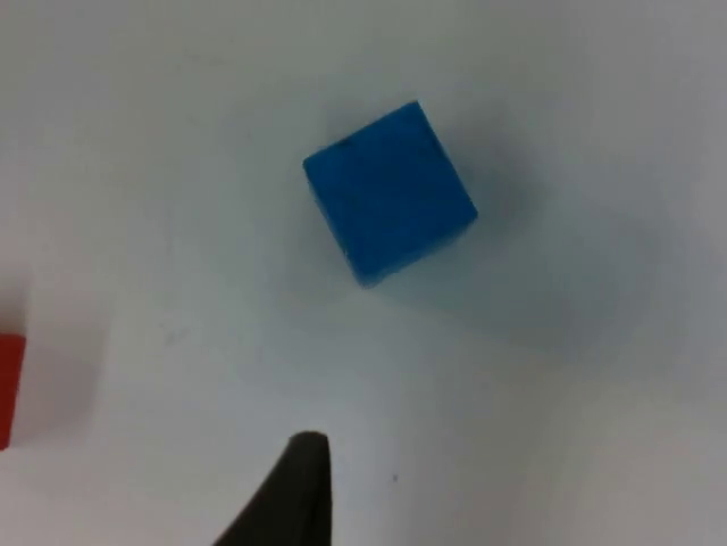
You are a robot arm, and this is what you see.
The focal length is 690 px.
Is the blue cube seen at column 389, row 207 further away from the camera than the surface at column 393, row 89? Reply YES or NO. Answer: NO.
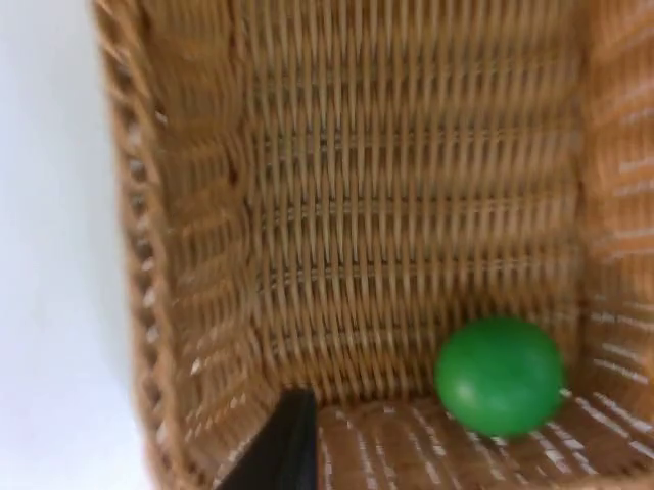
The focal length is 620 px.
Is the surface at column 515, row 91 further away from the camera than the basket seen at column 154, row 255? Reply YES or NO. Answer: YES.
